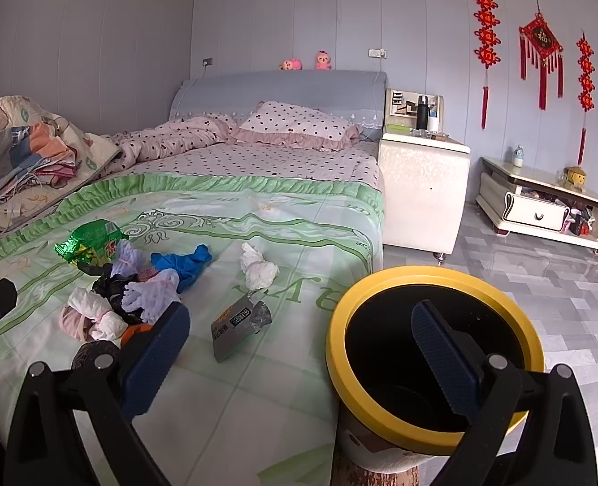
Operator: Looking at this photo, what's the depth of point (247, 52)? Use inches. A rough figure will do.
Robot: 86 in
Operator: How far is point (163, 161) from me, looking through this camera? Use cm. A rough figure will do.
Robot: 123 cm
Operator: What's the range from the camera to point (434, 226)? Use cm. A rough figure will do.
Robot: 127 cm
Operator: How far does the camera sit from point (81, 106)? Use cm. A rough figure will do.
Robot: 138 cm
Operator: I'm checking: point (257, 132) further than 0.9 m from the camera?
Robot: yes
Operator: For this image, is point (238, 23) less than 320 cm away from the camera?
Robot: yes
